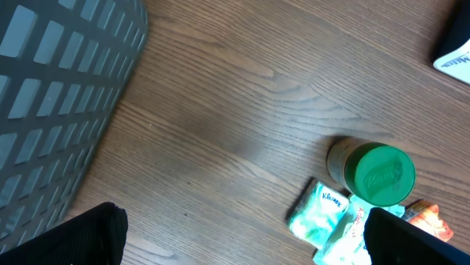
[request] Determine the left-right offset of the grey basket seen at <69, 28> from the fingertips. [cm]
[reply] left: 11.0 centimetres
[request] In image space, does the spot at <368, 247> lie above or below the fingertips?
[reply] below
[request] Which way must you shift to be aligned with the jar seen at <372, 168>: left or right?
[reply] right
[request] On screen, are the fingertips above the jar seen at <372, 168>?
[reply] no
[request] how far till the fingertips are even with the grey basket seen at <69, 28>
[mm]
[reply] around 102 millimetres
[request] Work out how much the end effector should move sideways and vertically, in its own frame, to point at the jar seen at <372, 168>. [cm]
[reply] right: 13.5 centimetres; down: 8.2 centimetres
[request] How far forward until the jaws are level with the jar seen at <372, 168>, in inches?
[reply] around 5.9 inches
